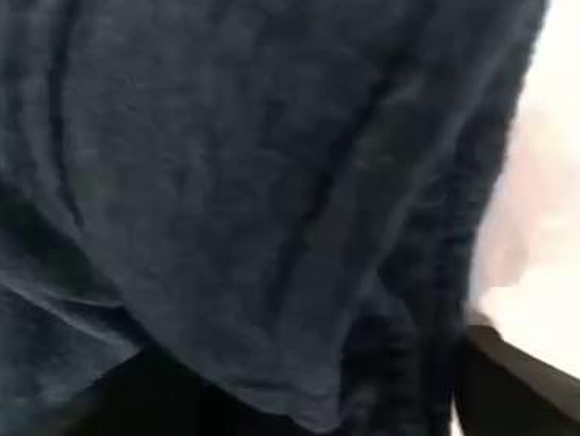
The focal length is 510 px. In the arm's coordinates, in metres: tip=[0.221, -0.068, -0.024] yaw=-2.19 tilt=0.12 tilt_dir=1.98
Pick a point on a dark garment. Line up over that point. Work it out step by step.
Dark garment: at (111, 162)
Where the gripper would land: (327, 344)
Error right in the picture ≈ -0.037 m
Error up in the picture ≈ 0.042 m
Picture right, in the arm's axes = (cos(yaw), sin(yaw)) = (cos(-2.19), sin(-2.19)) = (-0.580, -0.814)
Picture up, in the arm's axes = (-sin(yaw), cos(yaw)) = (0.814, -0.580)
Move = error right × picture right + error up × picture up = -0.037 × (-0.580, -0.814) + 0.042 × (0.814, -0.580) = (0.056, 0.006) m
Target = tip + move = (0.221, -0.068) + (0.056, 0.006) = (0.277, -0.062) m
Length of the move = √(0.056² + 0.006²) = 0.056 m
Lined up before the move (within 0.02 m)? 0.056 ≥ 0.02, so no
